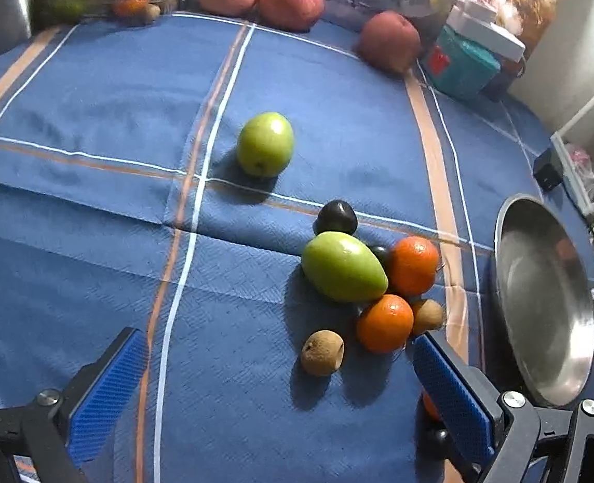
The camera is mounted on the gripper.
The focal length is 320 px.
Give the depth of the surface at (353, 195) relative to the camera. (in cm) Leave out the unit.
24

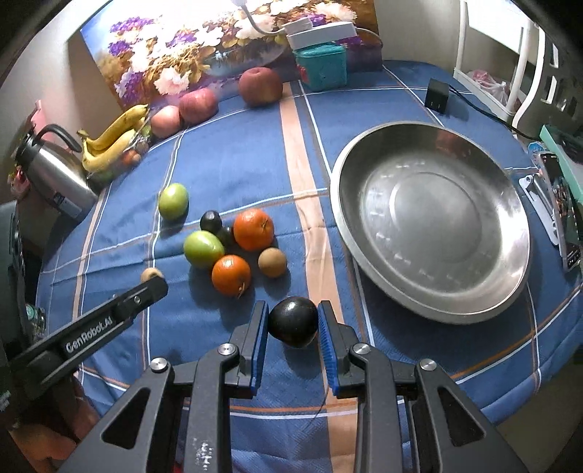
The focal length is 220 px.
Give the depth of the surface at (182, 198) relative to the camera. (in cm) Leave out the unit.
25

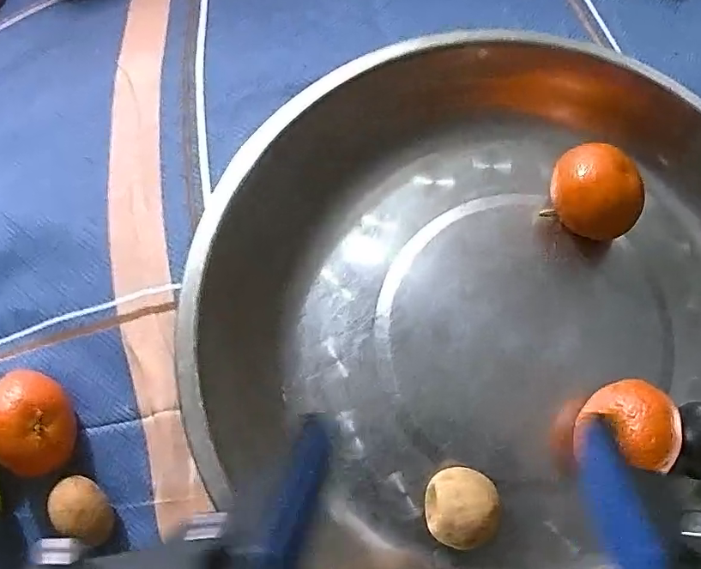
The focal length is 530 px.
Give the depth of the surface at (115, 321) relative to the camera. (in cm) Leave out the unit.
20

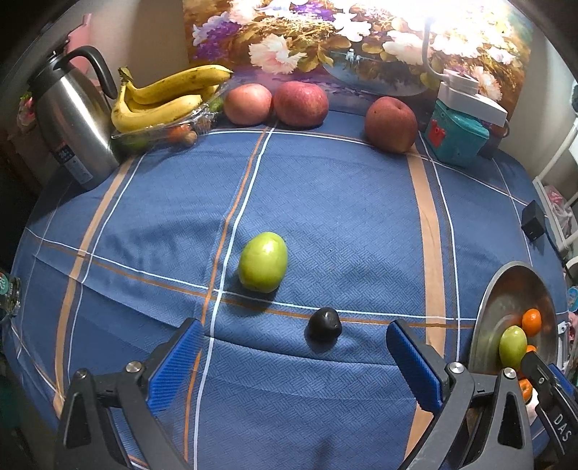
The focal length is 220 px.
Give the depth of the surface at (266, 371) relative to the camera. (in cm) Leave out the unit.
16

